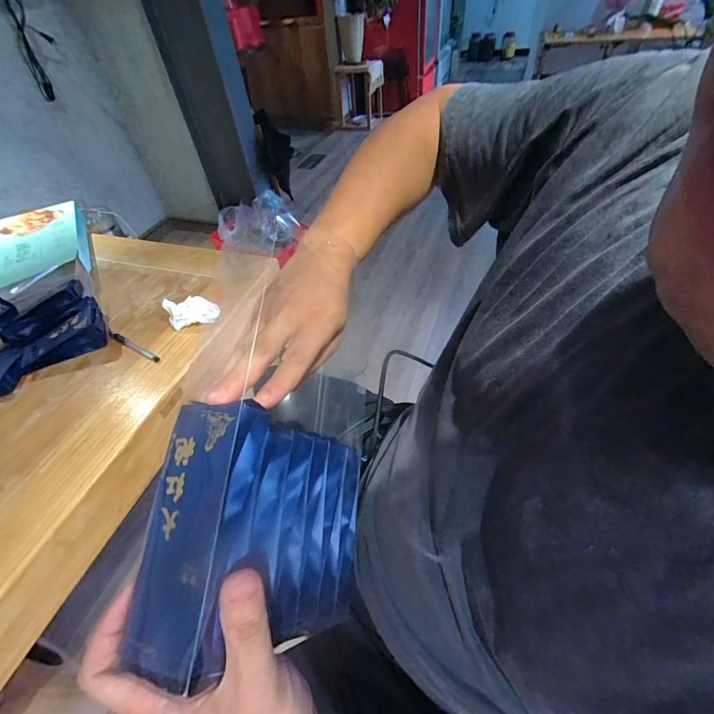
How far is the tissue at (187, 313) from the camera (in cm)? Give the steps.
Edge pixels: (168, 319), (219, 308)
Physical size parallel to the image plane ≈ 9.1 cm
Size in pixels = √((219 - 168)² + (319 - 308)²) = 52 px
Focal length ≈ 370 px
Depth = focal length × physical size / size in pixels = 370 × 9.1 / 52 = 64.8 cm
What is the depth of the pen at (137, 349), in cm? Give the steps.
Edge pixels: (109, 333), (159, 362)
Physical size parallel to the image plane ≈ 9.6 cm
Size in pixels = √((159 - 109)² + (362 - 333)²) = 58 px
Depth = focal length × physical size / size in pixels = 370 × 9.6 / 58 = 61.2 cm
